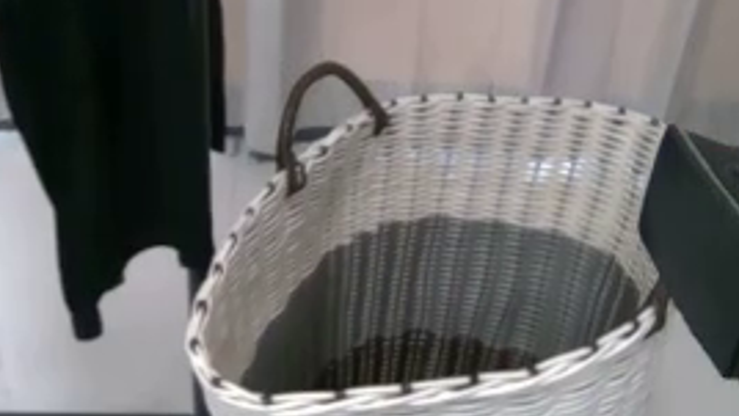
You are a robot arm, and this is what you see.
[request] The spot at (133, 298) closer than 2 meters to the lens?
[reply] Yes.
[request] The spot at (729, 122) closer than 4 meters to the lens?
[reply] Yes.
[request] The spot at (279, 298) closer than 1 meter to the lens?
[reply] Yes.
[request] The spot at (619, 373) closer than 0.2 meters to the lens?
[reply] No.
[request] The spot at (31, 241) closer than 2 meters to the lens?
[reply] Yes.
